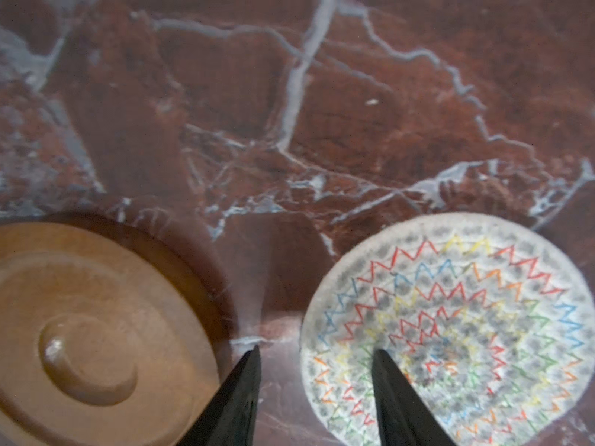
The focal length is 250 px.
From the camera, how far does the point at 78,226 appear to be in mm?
90

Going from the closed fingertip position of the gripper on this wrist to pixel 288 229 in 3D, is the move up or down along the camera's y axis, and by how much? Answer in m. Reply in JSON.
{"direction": "up", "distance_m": 0.048}

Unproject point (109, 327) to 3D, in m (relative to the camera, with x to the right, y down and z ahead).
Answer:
(-0.069, 0.036, 0.099)

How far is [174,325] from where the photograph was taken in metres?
0.093

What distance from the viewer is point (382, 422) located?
8.1 centimetres

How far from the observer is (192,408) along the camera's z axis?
0.102m

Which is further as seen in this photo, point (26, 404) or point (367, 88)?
point (26, 404)

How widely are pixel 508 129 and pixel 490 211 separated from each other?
0.98 inches

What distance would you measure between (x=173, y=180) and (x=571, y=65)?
0.130 metres

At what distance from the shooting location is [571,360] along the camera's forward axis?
8.3 cm

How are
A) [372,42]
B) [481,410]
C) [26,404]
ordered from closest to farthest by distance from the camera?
[372,42], [481,410], [26,404]

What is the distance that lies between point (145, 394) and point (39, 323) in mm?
46

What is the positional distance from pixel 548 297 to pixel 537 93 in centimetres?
6.2

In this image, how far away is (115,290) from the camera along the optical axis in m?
0.092

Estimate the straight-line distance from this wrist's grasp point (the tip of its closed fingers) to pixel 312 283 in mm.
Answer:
29

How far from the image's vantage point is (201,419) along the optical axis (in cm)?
6.5

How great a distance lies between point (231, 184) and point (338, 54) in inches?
2.03

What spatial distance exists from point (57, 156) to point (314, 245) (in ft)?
0.309

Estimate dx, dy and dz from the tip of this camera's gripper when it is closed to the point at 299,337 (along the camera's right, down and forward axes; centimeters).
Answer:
(-0.5, -0.8, 0.7)

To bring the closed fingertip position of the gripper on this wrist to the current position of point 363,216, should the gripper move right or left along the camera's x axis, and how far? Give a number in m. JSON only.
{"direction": "right", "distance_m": 0.017}

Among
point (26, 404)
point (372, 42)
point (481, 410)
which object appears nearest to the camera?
point (372, 42)

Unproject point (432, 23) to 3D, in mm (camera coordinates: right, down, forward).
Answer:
(39, -54, 70)

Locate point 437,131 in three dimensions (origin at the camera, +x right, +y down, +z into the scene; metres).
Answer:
(0.045, -0.028, 0.077)

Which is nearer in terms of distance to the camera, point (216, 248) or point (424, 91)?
point (424, 91)

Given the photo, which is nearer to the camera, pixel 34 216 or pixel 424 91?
pixel 424 91

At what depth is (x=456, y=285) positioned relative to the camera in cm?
8.1

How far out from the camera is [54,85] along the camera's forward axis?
0.088 metres
